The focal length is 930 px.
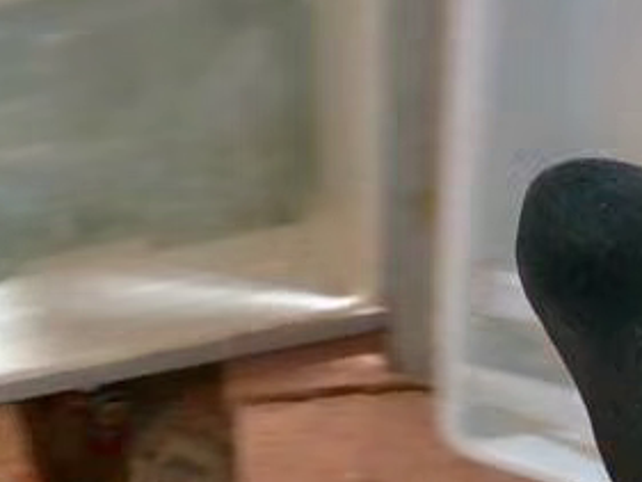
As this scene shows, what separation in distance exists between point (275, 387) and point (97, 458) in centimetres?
26.1

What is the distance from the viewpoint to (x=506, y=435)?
0.482 m

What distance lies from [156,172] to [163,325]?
4.10 inches

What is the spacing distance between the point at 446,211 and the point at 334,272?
240 mm

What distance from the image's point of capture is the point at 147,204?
2.142 feet

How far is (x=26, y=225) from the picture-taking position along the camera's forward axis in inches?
25.11

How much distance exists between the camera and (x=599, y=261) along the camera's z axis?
0.297ft

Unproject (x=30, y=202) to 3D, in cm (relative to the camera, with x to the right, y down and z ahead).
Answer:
(-20.0, -2.6, 62.5)

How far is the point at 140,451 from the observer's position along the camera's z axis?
2.748 ft

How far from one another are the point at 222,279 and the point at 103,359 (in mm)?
98

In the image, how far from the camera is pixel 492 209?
1.343ft

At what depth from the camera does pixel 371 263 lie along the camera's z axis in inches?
23.55

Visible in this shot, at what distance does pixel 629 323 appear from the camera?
0.087 metres

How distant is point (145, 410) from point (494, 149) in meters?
0.568

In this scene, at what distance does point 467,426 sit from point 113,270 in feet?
0.927

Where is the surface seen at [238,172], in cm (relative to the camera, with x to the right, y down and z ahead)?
(-5.9, -4.8, 65.4)

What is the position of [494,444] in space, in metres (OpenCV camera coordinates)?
(0.083, 0.099, 0.490)

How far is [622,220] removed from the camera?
89 mm
